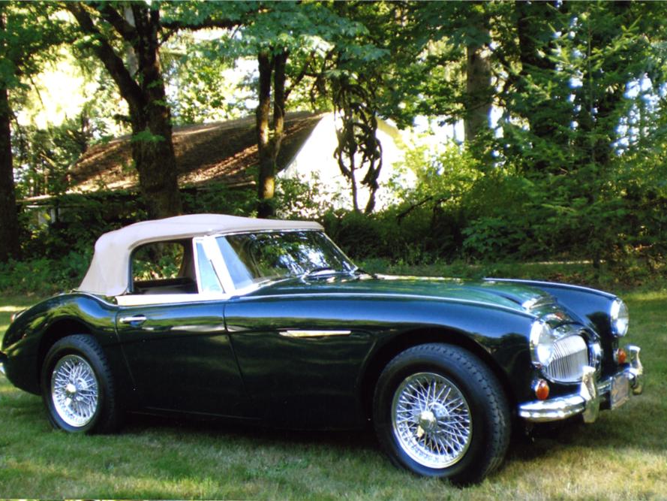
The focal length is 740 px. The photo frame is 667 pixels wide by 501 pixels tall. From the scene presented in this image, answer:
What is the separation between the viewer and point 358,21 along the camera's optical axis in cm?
1684

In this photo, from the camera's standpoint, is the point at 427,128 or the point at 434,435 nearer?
the point at 434,435

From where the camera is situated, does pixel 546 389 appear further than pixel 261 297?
No

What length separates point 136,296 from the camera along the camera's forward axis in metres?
5.22

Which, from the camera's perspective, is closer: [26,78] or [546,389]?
[546,389]

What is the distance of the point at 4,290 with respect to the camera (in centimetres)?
1711

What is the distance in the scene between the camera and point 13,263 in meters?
18.6

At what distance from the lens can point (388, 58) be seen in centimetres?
1690

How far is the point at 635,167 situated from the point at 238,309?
877cm

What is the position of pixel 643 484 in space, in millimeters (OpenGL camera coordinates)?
(1571, -1187, -3755)

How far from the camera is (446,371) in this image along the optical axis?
152 inches

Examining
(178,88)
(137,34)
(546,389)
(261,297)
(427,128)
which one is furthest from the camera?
(178,88)

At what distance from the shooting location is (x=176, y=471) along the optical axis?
4.32m

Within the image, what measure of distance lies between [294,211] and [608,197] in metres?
10.7

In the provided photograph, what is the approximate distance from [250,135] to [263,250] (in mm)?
21672

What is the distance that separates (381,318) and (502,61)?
498 inches

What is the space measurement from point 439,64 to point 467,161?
2389 millimetres

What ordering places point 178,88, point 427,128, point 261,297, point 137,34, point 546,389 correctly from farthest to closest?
1. point 178,88
2. point 427,128
3. point 137,34
4. point 261,297
5. point 546,389

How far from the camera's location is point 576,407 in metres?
3.78

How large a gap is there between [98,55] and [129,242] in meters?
11.7

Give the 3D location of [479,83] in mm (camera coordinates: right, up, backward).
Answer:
(3645, 4172, -18486)

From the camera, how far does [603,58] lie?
11392mm

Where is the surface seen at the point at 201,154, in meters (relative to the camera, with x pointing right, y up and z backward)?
(-4.61, 3.35, -25.58)
